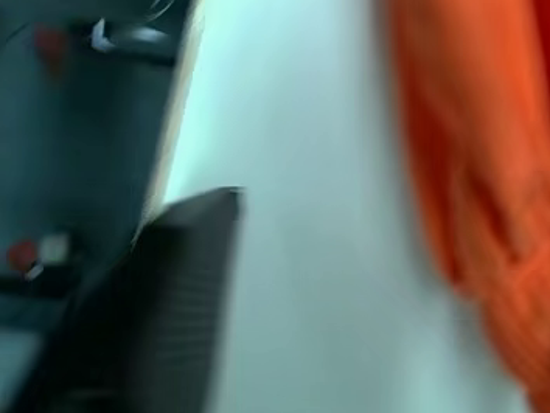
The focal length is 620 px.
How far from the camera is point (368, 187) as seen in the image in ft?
0.367

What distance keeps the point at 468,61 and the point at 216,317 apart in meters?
0.052

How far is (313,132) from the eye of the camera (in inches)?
4.31

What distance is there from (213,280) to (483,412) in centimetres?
7.3

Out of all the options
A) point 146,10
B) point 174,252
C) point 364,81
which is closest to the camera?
point 174,252

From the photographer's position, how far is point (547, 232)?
0.094 meters

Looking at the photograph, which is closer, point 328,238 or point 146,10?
point 328,238

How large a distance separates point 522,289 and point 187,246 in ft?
0.175

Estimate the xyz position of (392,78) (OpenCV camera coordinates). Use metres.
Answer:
(0.021, -0.023, 0.105)

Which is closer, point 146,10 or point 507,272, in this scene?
point 507,272

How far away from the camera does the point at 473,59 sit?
0.282ft

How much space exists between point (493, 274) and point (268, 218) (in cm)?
4.0

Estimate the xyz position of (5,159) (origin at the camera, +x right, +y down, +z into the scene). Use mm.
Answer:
(-364, -67, 872)

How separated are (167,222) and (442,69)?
0.046 m

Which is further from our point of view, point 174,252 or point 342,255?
point 342,255

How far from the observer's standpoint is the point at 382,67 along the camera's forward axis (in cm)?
10.6

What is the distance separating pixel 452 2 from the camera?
8.4 cm

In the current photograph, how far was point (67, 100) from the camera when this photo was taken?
2.813 ft

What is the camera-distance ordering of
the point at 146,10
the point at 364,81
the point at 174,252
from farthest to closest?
the point at 146,10, the point at 364,81, the point at 174,252

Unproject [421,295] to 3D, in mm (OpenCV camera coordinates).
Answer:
(29, 17, 120)

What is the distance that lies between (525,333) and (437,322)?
0.026 meters

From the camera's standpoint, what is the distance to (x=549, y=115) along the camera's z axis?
9.1cm

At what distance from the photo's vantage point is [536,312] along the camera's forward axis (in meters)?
0.095
